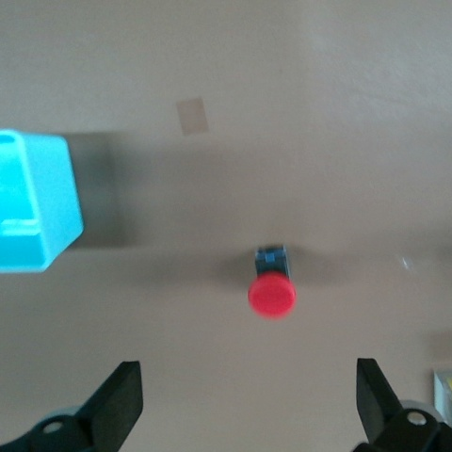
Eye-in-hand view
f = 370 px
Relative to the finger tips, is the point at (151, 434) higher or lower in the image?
lower
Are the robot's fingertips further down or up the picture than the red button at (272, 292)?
down
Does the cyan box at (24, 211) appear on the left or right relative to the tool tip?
left
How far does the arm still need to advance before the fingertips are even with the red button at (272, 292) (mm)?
approximately 127 mm
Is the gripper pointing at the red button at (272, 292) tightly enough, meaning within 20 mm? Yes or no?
yes
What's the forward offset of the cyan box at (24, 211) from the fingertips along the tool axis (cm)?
approximately 18.6 cm
